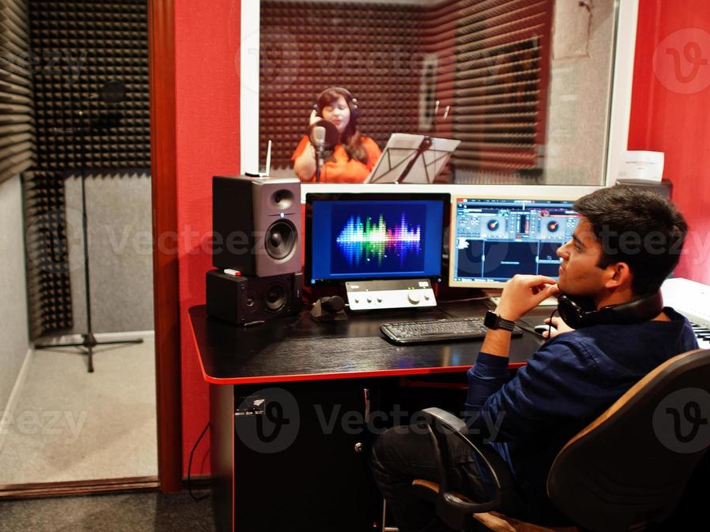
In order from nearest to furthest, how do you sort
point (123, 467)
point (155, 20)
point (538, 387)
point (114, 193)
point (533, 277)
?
point (538, 387) → point (533, 277) → point (155, 20) → point (123, 467) → point (114, 193)

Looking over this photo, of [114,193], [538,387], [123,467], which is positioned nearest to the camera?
[538,387]

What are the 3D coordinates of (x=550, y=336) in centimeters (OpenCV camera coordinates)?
(62, 23, 242)

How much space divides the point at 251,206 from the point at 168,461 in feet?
3.80

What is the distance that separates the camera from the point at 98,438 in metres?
3.38

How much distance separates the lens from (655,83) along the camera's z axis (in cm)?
317

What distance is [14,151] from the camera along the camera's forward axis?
379 centimetres

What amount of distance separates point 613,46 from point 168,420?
237cm

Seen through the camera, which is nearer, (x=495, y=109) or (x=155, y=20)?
(x=155, y=20)

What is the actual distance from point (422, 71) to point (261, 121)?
2.68ft

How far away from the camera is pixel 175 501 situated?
2891 mm

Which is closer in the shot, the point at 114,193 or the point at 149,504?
the point at 149,504

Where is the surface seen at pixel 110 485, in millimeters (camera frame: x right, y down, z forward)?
(-973, 872, 2943)

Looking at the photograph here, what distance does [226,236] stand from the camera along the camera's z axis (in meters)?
2.55

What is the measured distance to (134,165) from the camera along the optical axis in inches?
176

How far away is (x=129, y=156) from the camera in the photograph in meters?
4.45

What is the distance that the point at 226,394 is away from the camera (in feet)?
7.07

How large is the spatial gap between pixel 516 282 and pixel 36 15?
350 cm

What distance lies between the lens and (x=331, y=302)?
2567mm

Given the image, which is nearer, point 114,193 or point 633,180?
point 633,180

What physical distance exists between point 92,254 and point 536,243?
112 inches

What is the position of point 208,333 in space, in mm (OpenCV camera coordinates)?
(-475, 219, 2411)

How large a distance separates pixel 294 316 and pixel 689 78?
1804mm
